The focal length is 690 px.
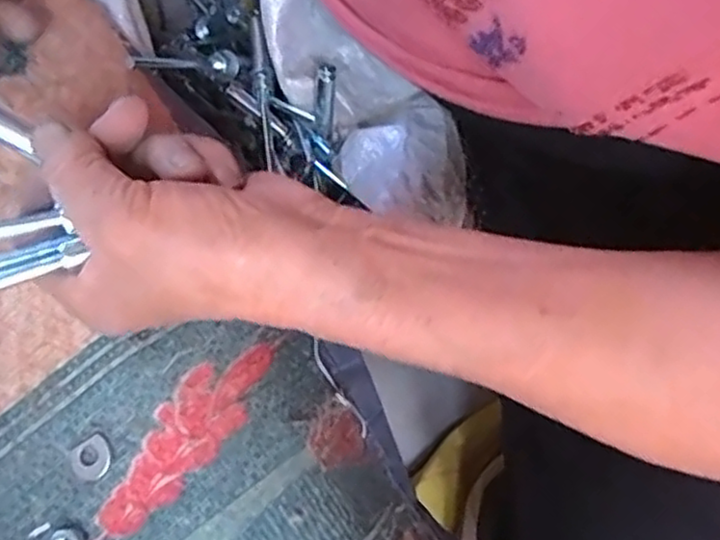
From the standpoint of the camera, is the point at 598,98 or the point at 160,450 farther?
the point at 160,450

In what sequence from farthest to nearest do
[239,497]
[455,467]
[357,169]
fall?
[455,467], [357,169], [239,497]

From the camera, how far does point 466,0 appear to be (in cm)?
26.1

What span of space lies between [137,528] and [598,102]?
0.231 metres

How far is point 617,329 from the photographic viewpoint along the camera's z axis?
0.237 meters

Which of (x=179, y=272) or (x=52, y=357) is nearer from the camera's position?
(x=179, y=272)

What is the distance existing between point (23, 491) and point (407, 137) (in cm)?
26.3

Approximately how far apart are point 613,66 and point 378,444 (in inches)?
7.48

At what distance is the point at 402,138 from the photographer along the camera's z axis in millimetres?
399

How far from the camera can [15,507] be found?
0.271 metres

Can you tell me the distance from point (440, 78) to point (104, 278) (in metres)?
0.194

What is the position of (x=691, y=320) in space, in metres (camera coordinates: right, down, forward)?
(0.109, 0.016, 0.236)

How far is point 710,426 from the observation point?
0.236 metres

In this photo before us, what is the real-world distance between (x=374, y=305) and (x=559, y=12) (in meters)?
0.111

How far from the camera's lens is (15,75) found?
0.307 meters

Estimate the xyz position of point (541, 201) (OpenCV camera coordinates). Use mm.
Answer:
(116, -44, 454)

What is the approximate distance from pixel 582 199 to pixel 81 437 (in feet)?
1.075

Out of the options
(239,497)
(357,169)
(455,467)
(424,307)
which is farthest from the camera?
(455,467)

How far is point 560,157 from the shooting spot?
0.456 m

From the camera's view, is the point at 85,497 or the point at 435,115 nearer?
the point at 85,497

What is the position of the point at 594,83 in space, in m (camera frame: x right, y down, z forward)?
(0.077, -0.062, 0.234)

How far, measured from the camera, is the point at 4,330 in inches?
11.12

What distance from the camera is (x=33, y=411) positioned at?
0.277 meters
